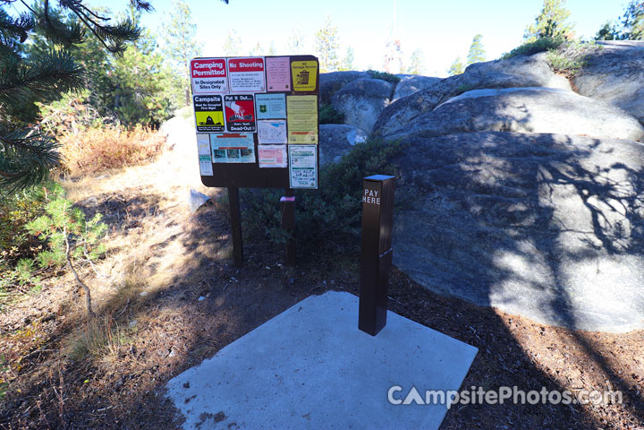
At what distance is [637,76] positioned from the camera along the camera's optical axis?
5.82 m

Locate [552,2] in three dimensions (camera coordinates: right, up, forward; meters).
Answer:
(22.19, 20.47, 30.06)

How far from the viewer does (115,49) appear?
322 centimetres

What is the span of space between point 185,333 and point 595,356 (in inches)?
156

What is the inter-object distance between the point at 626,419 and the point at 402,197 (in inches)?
121

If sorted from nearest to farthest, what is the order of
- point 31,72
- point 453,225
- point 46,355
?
point 31,72 → point 46,355 → point 453,225

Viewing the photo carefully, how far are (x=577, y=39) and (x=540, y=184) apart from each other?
216 inches

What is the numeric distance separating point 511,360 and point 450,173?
2639 millimetres

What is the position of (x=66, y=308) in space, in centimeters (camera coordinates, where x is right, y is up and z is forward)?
(-298, -109, 364)

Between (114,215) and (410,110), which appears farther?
(410,110)

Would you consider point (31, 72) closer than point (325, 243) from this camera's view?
Yes

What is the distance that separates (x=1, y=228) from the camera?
162 inches

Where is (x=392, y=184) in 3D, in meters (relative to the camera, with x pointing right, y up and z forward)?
(0.63, 0.27, 2.80)

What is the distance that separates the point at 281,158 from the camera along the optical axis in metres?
3.78

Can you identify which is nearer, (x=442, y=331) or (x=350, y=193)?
(x=442, y=331)

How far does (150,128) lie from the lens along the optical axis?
13633 mm

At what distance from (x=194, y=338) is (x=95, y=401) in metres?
0.87

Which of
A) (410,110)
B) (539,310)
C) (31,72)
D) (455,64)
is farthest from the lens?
(455,64)

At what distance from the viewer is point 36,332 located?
3.20 metres

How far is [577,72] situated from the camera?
262 inches

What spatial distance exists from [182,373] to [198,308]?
36.8 inches

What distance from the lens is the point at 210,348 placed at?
295 centimetres

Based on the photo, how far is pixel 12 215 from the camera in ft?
13.9
